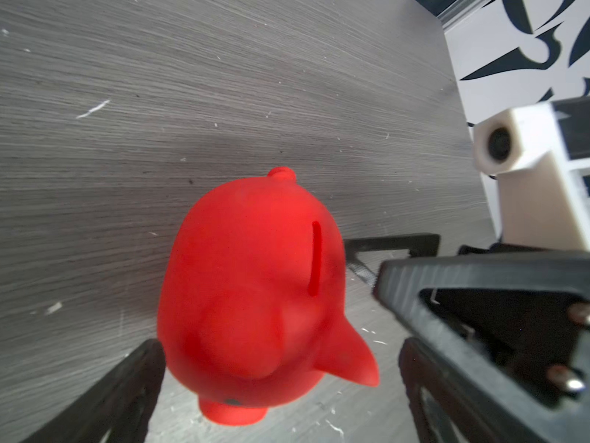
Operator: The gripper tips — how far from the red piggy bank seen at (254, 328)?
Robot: 1.4 cm
